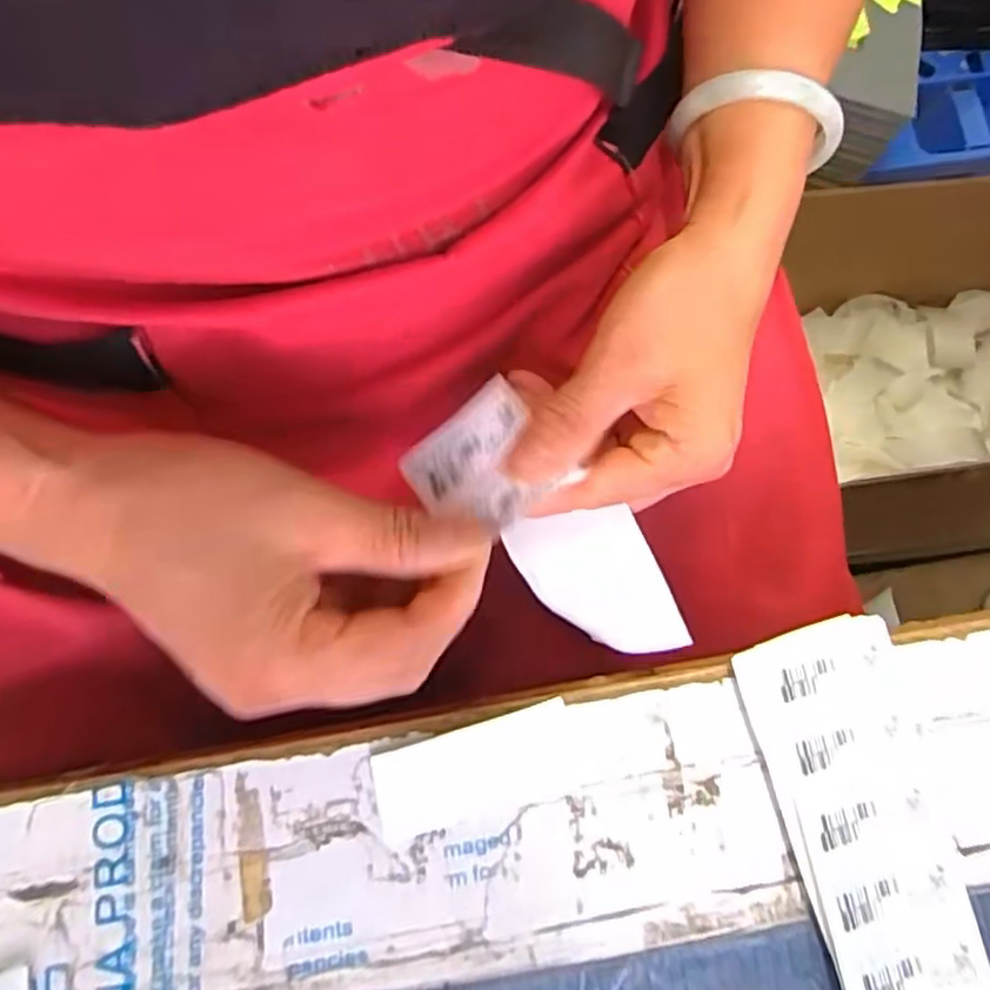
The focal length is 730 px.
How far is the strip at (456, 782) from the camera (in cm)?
28.0
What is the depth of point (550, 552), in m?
0.260
